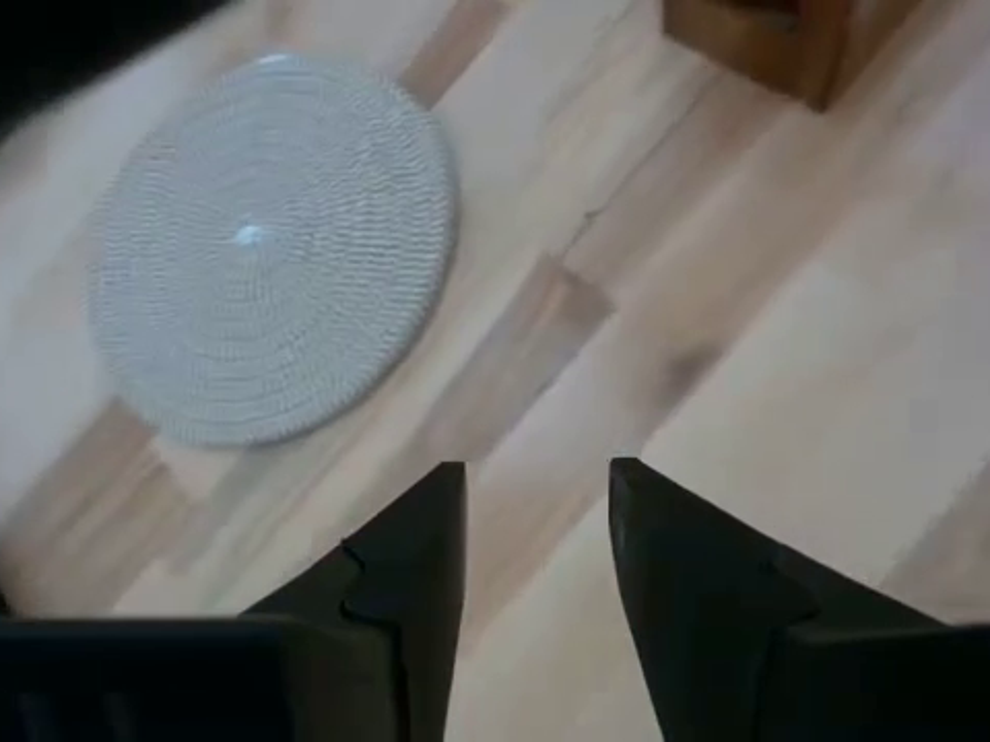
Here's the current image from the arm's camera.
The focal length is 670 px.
Gripper needs to face the round woven disc. What's the shift across and up/down (mm)?
107 to the left, 20 up
Teleop check — nudging the hand 110 millimeters forward, would it still be short of the round woven disc?
yes
